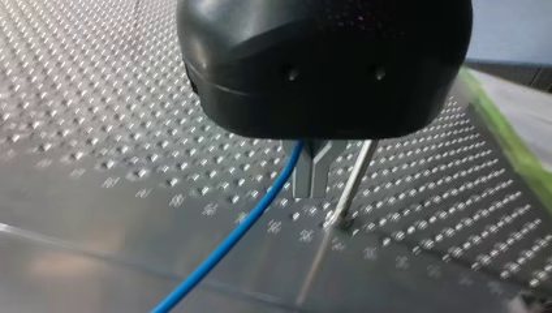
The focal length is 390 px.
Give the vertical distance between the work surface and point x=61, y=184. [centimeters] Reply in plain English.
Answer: It's 0.0 cm up.
